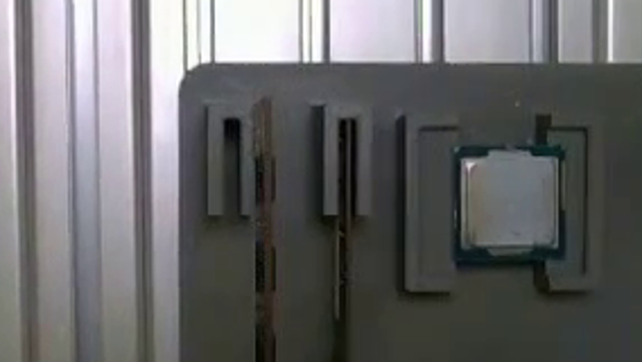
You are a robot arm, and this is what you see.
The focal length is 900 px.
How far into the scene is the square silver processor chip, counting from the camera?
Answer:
The depth is 28.5 centimeters.
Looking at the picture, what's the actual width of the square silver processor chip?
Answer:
Roughly 3.3 centimeters.
